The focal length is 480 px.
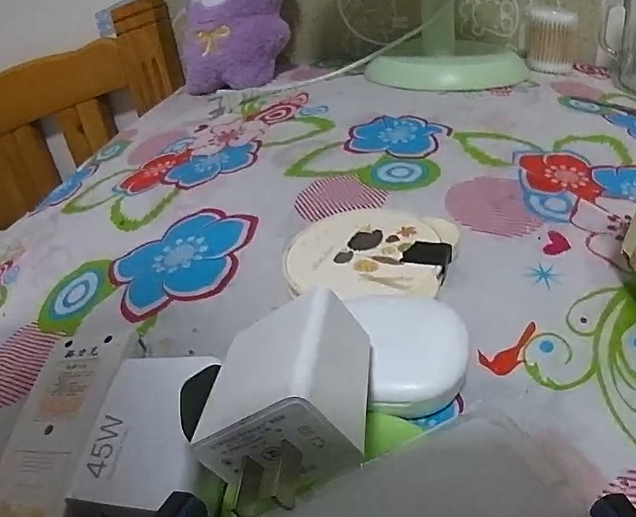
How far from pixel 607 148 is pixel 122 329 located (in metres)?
0.332

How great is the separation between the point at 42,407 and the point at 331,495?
0.130 meters

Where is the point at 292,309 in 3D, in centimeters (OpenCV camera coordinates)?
(-0.7, 1.4, 13.4)

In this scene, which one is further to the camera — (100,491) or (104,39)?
(104,39)

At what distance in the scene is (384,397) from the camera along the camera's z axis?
5.52 inches

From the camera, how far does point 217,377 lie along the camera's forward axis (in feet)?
0.430

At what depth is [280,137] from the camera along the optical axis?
373 mm

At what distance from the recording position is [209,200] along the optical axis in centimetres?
30.6

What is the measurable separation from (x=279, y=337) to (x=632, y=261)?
0.494ft

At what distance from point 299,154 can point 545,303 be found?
0.212 m

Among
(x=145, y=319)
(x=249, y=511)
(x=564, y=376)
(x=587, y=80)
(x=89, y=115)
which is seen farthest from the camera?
(x=89, y=115)

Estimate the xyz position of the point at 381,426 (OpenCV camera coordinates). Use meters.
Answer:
(0.019, 0.051, 0.137)

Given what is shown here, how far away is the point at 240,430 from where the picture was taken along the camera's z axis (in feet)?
0.341

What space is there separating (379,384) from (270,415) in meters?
0.051

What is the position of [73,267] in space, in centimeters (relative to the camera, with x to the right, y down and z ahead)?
(-15.6, -0.2, 27.7)

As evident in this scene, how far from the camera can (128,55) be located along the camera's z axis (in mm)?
598

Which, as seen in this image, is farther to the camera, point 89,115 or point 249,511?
point 89,115

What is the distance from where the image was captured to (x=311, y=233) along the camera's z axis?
0.234 m

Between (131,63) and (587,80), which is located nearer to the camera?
(587,80)

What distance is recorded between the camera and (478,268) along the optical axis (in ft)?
0.669

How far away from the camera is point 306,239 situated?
23.1 cm

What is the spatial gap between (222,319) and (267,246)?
0.054m

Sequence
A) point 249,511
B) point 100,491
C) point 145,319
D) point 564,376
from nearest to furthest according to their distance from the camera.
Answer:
1. point 249,511
2. point 100,491
3. point 564,376
4. point 145,319
